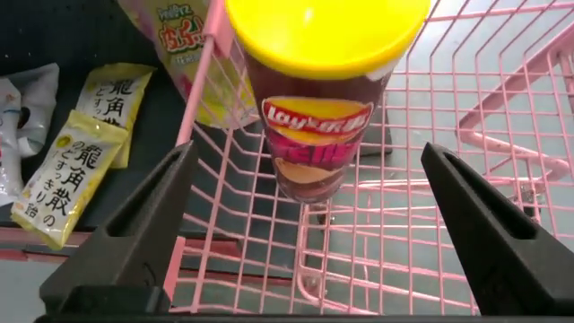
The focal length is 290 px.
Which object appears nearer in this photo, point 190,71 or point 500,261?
point 500,261

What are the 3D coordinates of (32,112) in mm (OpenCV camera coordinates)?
(-437, -86, 510)

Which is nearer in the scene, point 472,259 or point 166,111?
point 472,259

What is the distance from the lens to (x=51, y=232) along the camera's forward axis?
1.375ft

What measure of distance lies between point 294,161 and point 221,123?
0.258 m

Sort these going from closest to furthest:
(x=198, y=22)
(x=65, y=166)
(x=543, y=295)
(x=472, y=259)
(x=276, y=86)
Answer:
(x=543, y=295) < (x=472, y=259) < (x=276, y=86) < (x=198, y=22) < (x=65, y=166)

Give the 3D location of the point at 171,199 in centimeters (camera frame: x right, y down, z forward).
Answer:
(-3.8, 1.2, 9.8)

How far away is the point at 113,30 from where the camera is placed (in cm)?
46.3

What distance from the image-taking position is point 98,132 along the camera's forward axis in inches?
18.57

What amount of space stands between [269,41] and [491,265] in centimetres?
9.2

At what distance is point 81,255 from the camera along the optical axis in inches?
2.83

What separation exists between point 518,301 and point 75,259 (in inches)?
4.15

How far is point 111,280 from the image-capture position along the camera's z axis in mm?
66

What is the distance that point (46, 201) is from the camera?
0.436 metres

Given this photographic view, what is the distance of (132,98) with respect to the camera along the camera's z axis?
48.1cm

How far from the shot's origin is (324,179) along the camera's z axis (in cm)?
21.1

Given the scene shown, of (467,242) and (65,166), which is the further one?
(65,166)

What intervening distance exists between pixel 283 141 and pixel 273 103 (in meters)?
0.036

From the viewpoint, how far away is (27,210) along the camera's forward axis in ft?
1.442

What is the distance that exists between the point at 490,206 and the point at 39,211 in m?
0.549

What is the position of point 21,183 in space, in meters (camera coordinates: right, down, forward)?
(-0.430, 0.034, 0.482)

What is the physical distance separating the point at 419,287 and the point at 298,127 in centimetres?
75.9

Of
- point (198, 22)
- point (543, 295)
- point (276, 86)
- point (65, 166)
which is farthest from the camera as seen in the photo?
point (65, 166)
